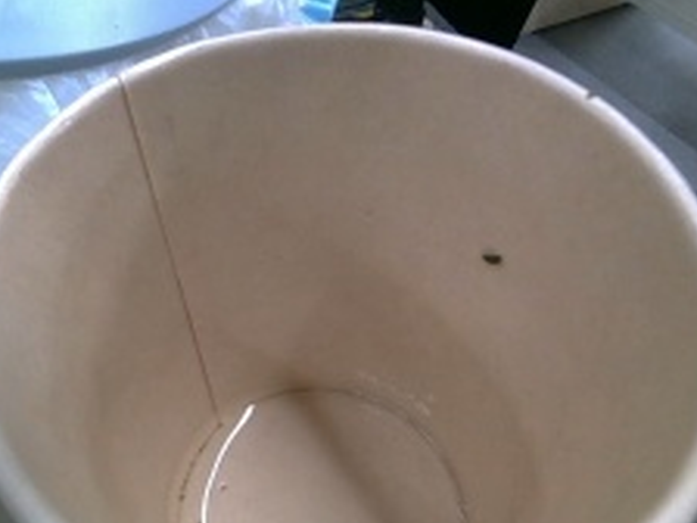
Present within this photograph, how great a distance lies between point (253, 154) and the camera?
105mm

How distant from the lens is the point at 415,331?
5.67 inches

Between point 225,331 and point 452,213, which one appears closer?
point 452,213

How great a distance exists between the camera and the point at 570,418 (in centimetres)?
9.8

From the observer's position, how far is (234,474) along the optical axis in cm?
15.5

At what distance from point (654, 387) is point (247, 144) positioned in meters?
0.06

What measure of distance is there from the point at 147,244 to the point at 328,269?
1.70 inches

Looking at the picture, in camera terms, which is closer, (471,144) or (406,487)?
(471,144)

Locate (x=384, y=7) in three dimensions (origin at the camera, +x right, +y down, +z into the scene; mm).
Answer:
(79, -610, 1691)

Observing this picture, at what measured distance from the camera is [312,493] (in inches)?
5.99

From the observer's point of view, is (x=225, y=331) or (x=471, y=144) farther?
(x=225, y=331)

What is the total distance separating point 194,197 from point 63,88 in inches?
3.04

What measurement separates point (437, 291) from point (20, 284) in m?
0.08

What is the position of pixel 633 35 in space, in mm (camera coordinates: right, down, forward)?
(758, -608, 1997)

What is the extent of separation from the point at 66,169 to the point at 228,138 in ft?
0.09

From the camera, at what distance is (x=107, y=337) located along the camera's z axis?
9.8cm

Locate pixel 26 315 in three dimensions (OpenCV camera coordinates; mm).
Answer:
(-37, 6, 74)

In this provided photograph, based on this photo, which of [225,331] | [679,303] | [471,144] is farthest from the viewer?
[225,331]

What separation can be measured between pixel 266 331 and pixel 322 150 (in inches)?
2.20

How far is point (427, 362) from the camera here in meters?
0.15

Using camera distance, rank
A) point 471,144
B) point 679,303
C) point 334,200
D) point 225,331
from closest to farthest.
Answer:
point 679,303 → point 471,144 → point 334,200 → point 225,331

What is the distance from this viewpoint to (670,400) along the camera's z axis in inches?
2.92

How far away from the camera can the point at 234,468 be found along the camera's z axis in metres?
0.16
